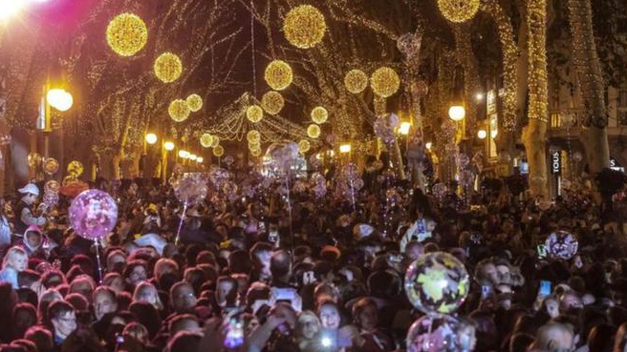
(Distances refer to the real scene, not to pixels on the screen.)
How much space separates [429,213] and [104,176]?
24018 mm

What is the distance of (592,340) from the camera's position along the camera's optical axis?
6830 mm

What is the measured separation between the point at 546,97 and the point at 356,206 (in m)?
4.96

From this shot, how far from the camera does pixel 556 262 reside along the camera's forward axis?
31.5 ft

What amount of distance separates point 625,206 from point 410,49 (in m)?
13.8

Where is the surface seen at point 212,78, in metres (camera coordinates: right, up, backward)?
(-5.71, 5.52, -57.39)

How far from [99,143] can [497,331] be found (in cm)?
3273

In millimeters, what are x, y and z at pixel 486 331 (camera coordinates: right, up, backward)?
(1226, -1101, -7194)

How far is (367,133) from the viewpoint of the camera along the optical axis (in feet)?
167

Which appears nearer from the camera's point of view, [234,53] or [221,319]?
[221,319]

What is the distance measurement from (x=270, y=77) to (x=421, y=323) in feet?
95.4

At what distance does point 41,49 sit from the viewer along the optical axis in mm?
27378

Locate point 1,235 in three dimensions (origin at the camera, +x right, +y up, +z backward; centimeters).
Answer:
(-430, -82, -1397)

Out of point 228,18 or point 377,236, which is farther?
point 228,18

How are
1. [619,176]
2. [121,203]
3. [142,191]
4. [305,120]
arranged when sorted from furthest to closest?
[305,120]
[142,191]
[121,203]
[619,176]

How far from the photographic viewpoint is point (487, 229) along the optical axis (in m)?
15.4

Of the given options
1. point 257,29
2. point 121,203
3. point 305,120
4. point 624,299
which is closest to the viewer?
point 624,299

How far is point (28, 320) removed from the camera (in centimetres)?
759

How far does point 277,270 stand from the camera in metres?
9.06

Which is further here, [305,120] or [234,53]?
[305,120]

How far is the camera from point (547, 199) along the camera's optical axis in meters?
21.9

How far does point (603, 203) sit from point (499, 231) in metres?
3.73

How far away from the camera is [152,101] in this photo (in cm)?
4613
